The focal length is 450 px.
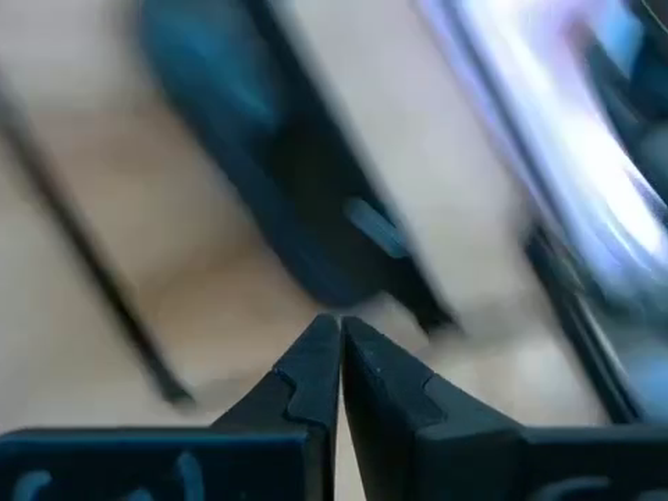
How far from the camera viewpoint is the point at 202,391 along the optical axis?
22.8 centimetres

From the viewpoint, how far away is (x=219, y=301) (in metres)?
0.260

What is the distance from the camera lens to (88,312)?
0.201 metres

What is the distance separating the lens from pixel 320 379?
70mm

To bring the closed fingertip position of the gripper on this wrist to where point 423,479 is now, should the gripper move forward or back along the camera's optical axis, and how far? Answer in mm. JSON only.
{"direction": "back", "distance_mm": 55}

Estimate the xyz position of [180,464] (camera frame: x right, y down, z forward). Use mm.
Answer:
(-12, 16, 33)

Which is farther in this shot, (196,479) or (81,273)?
(81,273)

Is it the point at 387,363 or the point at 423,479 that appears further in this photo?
the point at 387,363

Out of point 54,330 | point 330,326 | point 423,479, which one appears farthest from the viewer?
point 54,330

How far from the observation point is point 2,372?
0.166 m

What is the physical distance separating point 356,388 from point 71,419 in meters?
0.154

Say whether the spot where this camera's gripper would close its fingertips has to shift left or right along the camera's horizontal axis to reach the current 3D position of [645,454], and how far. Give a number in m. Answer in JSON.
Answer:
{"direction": "right", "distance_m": 0.022}

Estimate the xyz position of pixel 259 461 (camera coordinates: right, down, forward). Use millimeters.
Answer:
(-6, 16, 33)

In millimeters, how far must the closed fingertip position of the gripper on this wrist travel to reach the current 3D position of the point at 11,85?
226

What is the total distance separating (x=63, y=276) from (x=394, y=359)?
18.2 centimetres

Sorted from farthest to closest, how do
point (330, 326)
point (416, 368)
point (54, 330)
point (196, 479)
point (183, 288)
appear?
1. point (183, 288)
2. point (54, 330)
3. point (330, 326)
4. point (416, 368)
5. point (196, 479)

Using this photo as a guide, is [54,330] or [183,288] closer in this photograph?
[54,330]

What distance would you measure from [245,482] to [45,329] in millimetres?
191

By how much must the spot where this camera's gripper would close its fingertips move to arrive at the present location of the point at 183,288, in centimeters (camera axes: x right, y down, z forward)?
(-8.6, 0.1, 13.6)

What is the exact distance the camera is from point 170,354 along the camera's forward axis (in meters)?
0.224

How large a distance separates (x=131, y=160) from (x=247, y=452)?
25.9cm

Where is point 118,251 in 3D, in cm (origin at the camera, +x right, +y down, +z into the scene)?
(-11.2, 0.0, 22.6)

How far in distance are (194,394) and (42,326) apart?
0.079m

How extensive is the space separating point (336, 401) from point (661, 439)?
0.128 feet

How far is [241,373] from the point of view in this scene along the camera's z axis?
249 millimetres

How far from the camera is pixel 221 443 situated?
32mm

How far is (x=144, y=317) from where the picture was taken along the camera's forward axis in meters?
0.222
